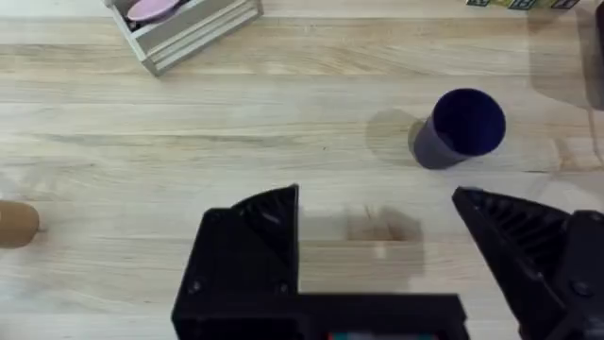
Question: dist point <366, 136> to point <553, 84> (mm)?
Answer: 273 mm.

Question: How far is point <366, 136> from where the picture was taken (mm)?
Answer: 467 mm.

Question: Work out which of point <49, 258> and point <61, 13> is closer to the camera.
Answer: Point <49, 258>.

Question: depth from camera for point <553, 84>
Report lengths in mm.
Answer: 478 mm.

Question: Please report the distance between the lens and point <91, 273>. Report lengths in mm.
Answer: 434 mm.

